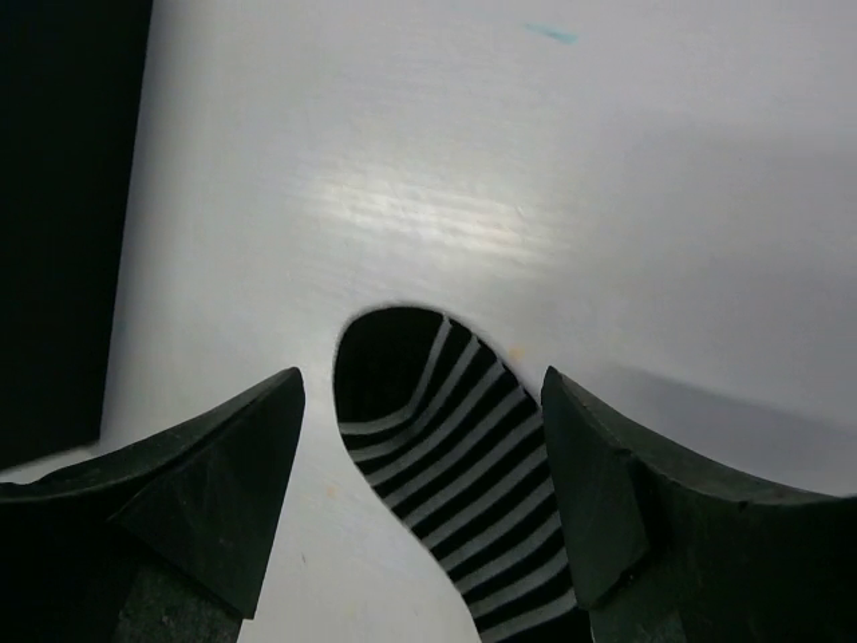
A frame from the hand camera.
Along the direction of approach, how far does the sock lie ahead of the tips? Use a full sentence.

In the gripper's forward direction, the gap from the tips to the sock measures 23 mm.

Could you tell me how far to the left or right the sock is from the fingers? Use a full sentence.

For the fingers to line up with the sock, the hand should shift 6 mm right.

